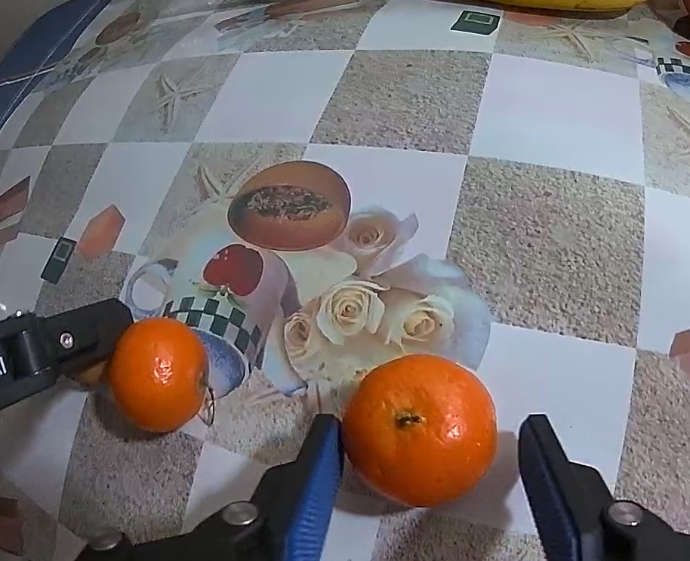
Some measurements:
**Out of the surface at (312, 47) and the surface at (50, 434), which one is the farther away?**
the surface at (312, 47)

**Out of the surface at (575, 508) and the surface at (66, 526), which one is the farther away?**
the surface at (66, 526)

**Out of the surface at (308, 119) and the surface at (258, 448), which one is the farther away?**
the surface at (308, 119)

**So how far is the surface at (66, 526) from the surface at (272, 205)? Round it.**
6in

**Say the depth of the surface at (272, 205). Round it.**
7in

